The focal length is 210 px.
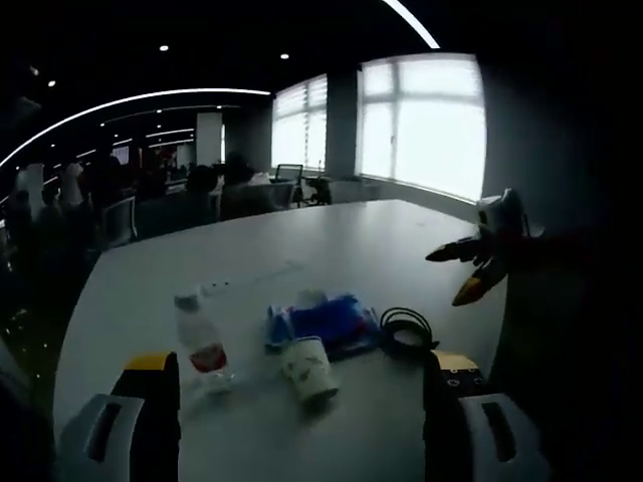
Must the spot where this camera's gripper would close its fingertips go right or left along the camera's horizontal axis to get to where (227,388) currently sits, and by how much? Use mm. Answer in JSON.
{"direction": "left", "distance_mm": 132}

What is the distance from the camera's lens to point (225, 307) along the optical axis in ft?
1.419

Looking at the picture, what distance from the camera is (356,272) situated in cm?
55.9

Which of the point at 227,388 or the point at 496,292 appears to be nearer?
the point at 227,388

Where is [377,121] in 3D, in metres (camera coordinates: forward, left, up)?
(2.385, -0.842, 1.784)

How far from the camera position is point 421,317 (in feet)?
1.279

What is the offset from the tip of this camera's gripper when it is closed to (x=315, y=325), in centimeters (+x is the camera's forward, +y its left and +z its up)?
(25.0, -0.5, -8.1)

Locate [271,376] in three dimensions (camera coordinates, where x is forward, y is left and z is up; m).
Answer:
(0.293, 0.067, -0.193)

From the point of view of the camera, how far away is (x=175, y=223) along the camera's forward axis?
1.070m

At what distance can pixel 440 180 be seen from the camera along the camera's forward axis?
2001 mm

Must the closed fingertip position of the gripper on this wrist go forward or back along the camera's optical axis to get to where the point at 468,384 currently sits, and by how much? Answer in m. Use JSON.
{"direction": "back", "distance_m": 0.066}

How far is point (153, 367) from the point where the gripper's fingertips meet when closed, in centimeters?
9.3

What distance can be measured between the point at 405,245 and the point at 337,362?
0.530 meters

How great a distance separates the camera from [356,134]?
262.5 cm

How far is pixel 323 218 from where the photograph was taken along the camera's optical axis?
3.200ft

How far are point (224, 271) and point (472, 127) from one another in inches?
97.37

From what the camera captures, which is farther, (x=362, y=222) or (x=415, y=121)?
(x=415, y=121)

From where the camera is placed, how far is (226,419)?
0.215m

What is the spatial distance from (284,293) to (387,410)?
332 millimetres

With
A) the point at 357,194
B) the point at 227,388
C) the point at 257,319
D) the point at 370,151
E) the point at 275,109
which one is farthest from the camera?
the point at 275,109

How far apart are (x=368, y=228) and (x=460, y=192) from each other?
1.767 meters

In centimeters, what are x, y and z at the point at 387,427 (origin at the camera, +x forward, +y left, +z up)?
(20.7, -9.9, -23.7)

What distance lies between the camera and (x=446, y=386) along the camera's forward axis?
6.2cm

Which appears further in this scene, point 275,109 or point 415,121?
point 275,109

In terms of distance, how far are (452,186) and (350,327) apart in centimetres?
228.4

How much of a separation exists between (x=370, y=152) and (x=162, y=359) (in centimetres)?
309.7

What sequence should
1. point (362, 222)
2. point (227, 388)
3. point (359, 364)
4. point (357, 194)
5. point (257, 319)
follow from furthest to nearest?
point (357, 194)
point (362, 222)
point (257, 319)
point (359, 364)
point (227, 388)
